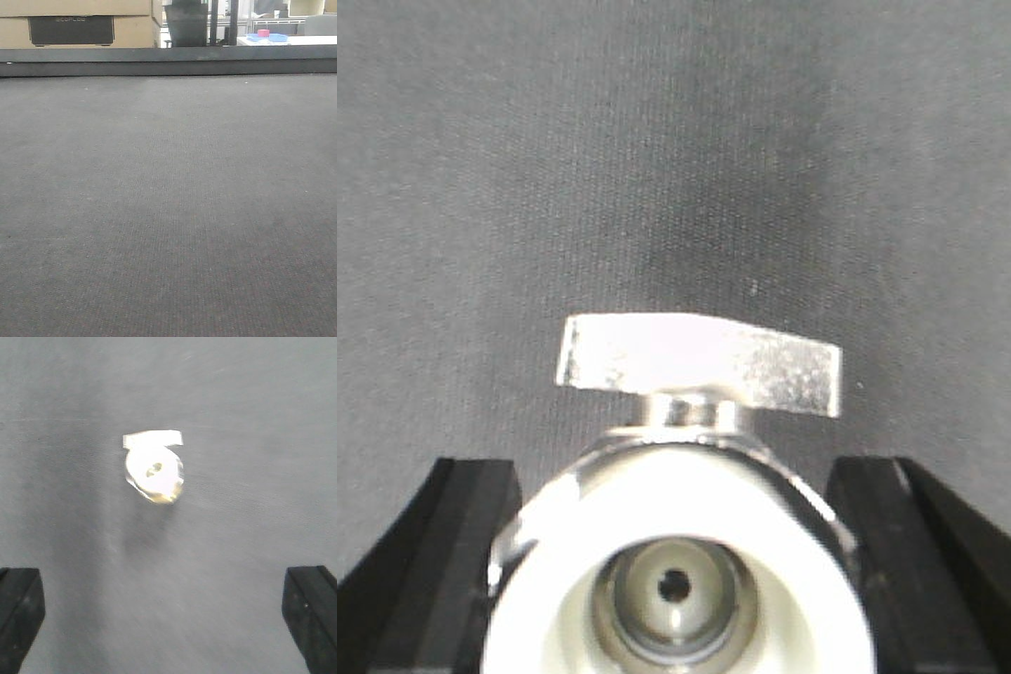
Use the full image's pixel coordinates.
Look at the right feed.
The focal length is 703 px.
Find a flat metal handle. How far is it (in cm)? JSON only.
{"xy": [698, 368], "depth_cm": 11.5}
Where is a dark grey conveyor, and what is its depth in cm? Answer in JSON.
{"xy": [431, 214], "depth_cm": 23.1}
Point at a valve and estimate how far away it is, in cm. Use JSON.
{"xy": [689, 492], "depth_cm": 9.2}
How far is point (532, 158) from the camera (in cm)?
23.2
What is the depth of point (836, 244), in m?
0.230
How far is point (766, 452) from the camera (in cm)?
10.4
